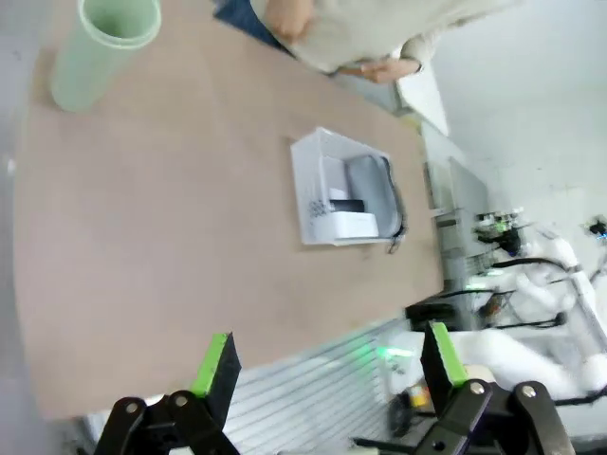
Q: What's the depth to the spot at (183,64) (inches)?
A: It's 19 inches away.
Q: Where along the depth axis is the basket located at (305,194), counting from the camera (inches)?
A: Maybe 25 inches.
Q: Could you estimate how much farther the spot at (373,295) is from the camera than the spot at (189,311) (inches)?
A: Looks like 14 inches.
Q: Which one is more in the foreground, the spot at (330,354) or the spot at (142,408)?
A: The spot at (142,408), I think.
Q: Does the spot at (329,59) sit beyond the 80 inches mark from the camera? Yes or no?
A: No.
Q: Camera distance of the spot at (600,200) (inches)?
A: The spot at (600,200) sits about 93 inches away.
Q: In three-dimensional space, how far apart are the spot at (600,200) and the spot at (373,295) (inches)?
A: Roughly 123 inches.
